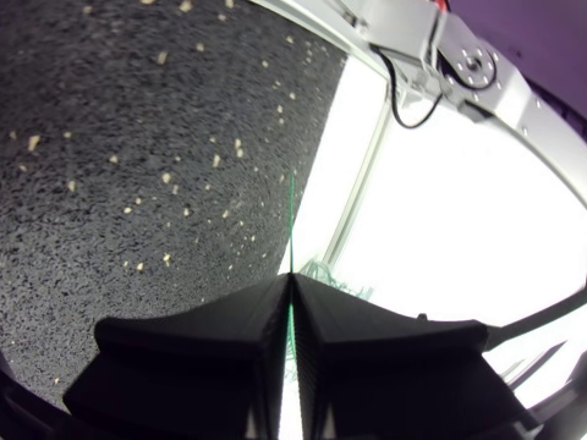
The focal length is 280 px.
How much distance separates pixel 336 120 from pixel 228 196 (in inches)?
8.60

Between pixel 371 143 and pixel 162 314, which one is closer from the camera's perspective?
pixel 162 314

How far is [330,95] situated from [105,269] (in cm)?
25.2

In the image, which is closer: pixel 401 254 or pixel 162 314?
pixel 162 314

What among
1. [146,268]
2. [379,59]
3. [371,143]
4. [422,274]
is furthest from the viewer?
[422,274]

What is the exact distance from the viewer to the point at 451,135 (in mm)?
547

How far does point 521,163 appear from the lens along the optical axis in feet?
1.564

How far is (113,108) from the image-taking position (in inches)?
3.47

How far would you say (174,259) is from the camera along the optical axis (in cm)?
17.5

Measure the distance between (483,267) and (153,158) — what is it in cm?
76.3

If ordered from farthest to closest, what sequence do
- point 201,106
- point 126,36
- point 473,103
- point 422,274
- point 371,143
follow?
1. point 422,274
2. point 371,143
3. point 473,103
4. point 201,106
5. point 126,36

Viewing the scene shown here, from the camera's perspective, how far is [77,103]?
7.3cm

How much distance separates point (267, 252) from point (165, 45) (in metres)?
0.257

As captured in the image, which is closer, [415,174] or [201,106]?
[201,106]

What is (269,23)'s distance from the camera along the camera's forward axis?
0.138 meters

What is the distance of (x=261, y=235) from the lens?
0.929 ft

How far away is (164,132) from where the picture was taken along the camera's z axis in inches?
4.72

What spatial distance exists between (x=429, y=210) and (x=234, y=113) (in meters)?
0.610

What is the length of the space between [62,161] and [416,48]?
248 millimetres

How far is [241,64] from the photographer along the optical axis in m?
0.140

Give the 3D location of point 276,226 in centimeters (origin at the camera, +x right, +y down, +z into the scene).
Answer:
(-1.9, 0.8, 31.2)

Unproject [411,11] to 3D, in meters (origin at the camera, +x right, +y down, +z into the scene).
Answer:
(0.099, -0.172, 0.167)

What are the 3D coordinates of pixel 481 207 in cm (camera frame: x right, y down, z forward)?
(45.5, -2.6, 56.4)
